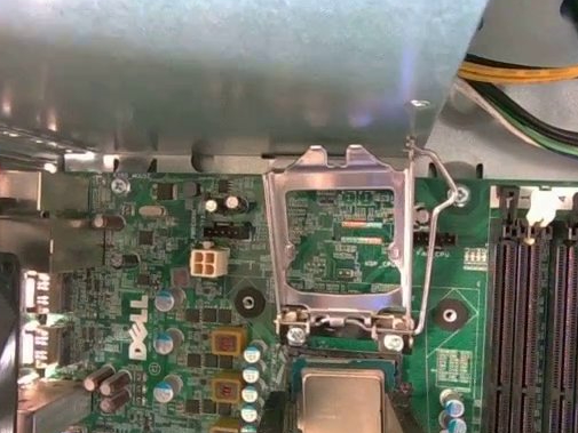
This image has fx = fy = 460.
> Need depth of pixel (362, 410) from the camera. (in cm) No need to be exact. Leave out the unit.
16
> Compute the depth of the socket at pixel (341, 360) in camera coordinates. (in cm) No need to be exact. Leave out the unit.
16
> How far is the cpu at pixel (343, 414) from the green motherboard at pixel (174, 296) (cm)? No need to be exact. Leave out the unit.
8
